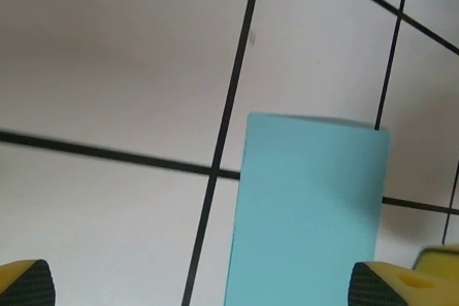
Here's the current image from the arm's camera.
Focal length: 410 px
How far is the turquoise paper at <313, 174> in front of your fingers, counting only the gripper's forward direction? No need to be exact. 10 cm
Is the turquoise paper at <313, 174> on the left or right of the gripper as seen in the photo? right
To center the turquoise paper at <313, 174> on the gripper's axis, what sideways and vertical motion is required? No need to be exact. right: 5 cm, down: 3 cm
